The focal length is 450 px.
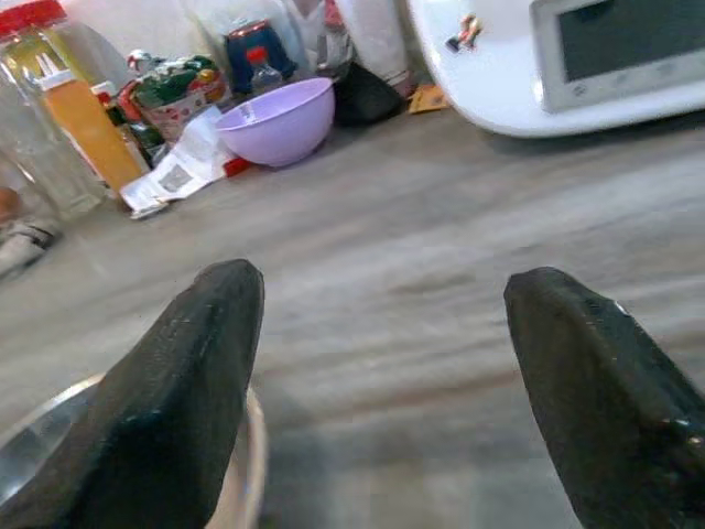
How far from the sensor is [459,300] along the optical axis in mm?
224

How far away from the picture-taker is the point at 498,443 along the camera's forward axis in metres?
0.157

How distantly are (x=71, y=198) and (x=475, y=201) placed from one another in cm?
56.8

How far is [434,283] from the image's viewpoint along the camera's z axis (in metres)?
0.241

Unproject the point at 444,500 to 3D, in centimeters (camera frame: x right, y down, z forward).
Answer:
(3.0, 7.9, 14.7)

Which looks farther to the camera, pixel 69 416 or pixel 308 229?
pixel 308 229

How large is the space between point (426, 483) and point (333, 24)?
51.3 cm

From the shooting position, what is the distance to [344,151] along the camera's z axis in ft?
1.512

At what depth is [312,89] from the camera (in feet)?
1.668

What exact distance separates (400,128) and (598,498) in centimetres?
43.1

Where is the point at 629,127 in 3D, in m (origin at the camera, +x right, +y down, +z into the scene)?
(0.191, -0.091, 0.308)

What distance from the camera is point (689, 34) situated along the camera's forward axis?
0.268 m

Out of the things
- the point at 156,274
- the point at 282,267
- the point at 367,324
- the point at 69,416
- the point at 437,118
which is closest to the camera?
the point at 69,416

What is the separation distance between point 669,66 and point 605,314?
0.914ft

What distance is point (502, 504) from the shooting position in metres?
0.141

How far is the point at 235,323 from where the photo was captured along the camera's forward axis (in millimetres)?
79

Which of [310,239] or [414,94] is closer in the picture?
[310,239]

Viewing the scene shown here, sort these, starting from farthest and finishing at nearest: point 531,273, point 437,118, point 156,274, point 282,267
point 437,118, point 156,274, point 282,267, point 531,273

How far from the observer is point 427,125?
44.3cm

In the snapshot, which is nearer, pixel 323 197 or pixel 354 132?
pixel 323 197

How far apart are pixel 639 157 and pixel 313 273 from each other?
215 mm

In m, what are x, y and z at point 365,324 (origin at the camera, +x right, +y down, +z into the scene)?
(0.007, 0.033, 0.232)

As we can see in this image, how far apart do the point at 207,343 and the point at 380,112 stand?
46.5cm
